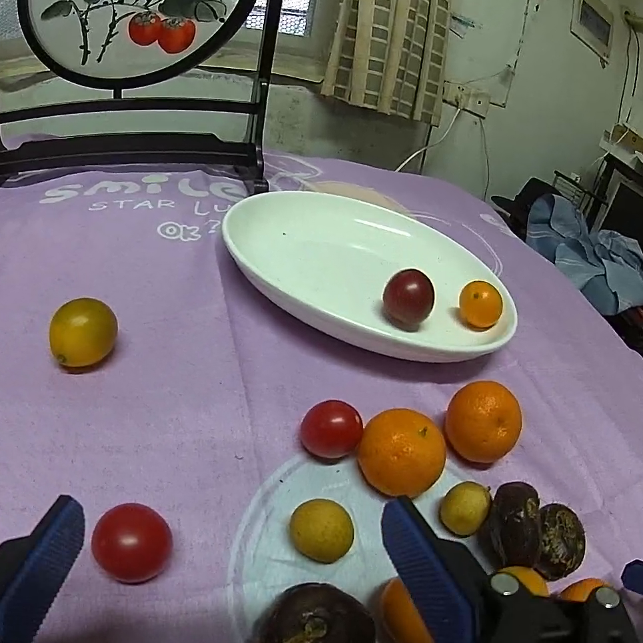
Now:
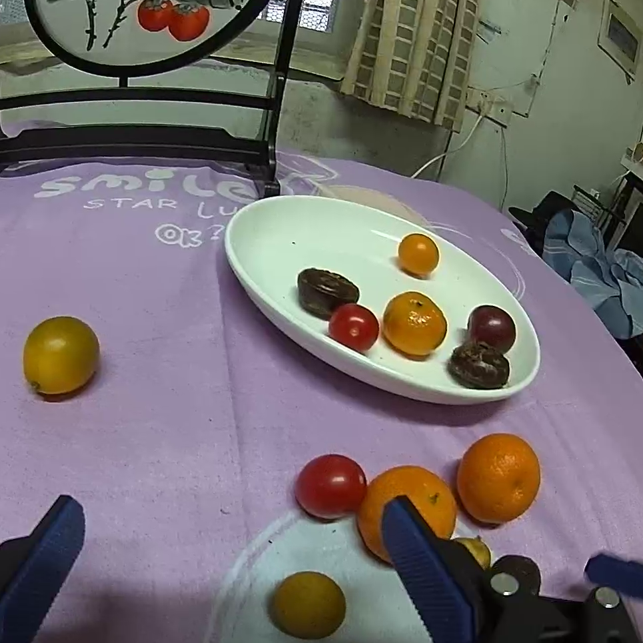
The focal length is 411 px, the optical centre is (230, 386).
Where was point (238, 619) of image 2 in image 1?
[258, 548]
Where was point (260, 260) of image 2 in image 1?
[255, 249]
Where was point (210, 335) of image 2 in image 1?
[215, 313]
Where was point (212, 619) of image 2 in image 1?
[234, 550]
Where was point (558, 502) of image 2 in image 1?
[545, 449]
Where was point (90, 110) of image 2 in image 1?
[80, 123]
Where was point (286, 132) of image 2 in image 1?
[272, 135]
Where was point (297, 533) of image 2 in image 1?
[305, 473]
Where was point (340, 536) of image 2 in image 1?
[343, 474]
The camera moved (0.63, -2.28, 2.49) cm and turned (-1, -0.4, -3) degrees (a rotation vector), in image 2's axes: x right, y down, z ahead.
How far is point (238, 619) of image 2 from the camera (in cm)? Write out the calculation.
In image 1: (258, 548)
Lens distortion: too large to triangulate
Depth ≈ 13.7 cm
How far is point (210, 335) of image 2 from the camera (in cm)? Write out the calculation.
In image 1: (215, 313)
Lens distortion: small
Corrected for the turn = (215, 313) rotated by (1, 0.4, 3) degrees = (222, 305)
Disparity in y = 305 - 335 = -30 px
Pixels from centre = 305 - 386 = -81 px
Depth = (focal length · move down - pixels from centre · move ahead) / disparity = (411 · (-2.28) - (-81) · 2.49) / (-30) = (-937.08 - (-201.69)) / (-30) = -735.39 / (-30) = 24.5 cm
